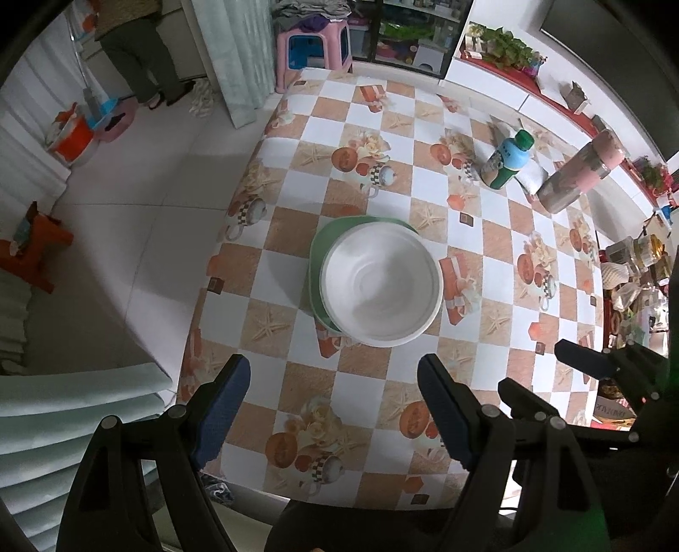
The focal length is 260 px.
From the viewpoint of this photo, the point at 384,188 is 0.357 m away.
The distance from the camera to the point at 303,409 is 0.291 m.
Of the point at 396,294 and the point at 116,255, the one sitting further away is the point at 116,255.
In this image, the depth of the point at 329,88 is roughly 0.400 m.
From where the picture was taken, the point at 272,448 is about 0.277 m away.
